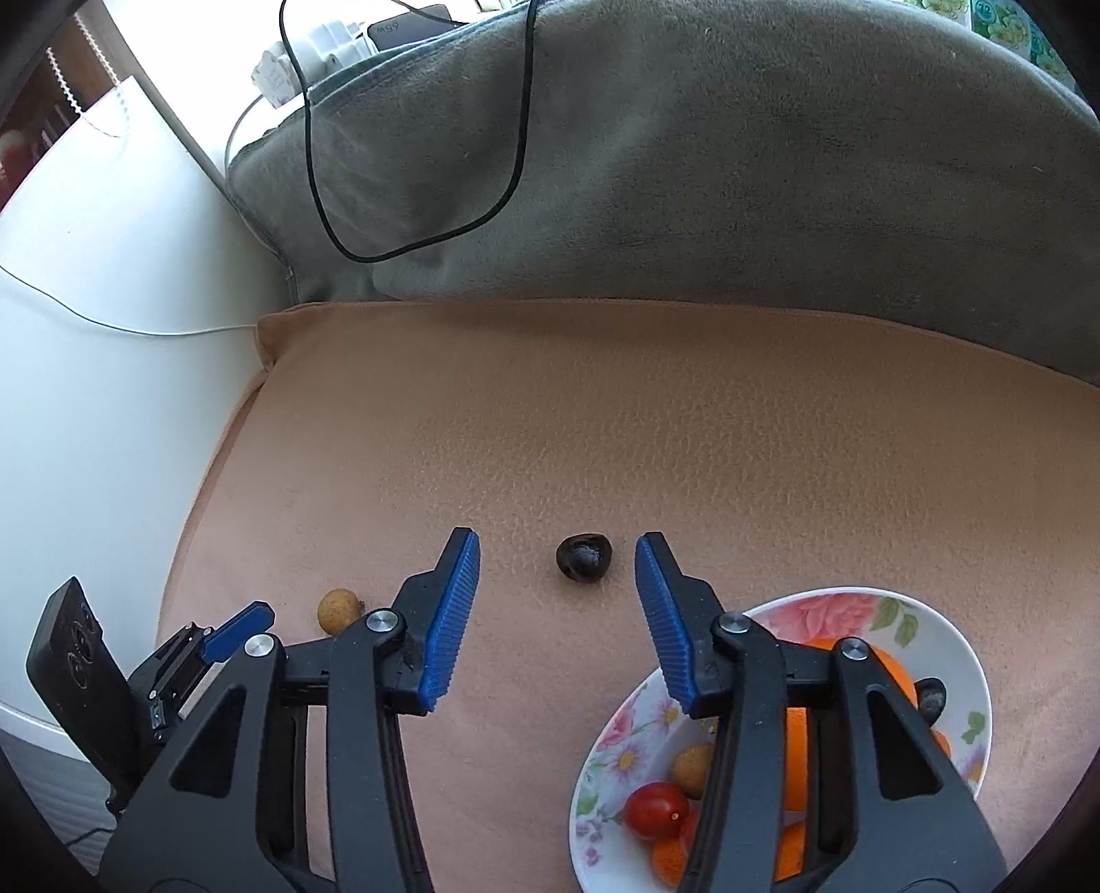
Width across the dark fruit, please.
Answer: around 1.0 inches
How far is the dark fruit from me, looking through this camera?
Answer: around 7.1 inches
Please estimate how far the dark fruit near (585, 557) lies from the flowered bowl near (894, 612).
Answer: around 5.4 inches
